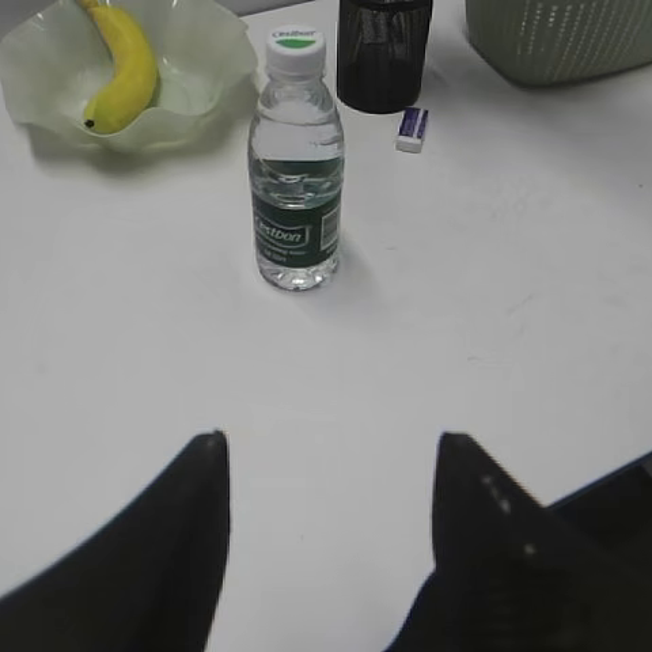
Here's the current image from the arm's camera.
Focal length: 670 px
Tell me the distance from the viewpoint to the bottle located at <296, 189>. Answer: 0.381 m.
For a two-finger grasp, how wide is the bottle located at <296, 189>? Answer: 0.054 m.
